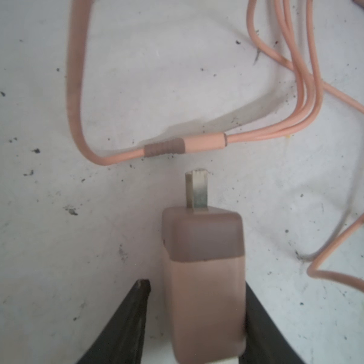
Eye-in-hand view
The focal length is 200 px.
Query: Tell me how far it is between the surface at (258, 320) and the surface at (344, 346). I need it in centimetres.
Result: Close to 10.2 centimetres.
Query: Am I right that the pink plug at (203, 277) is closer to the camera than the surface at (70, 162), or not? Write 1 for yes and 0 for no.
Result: 1
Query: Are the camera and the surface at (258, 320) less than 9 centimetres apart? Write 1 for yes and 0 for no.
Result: 1
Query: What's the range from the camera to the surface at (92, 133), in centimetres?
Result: 10.3 centimetres, roughly.
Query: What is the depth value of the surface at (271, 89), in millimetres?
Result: 124 millimetres or so.
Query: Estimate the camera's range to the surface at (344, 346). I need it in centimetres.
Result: Somewhere near 12.2 centimetres.
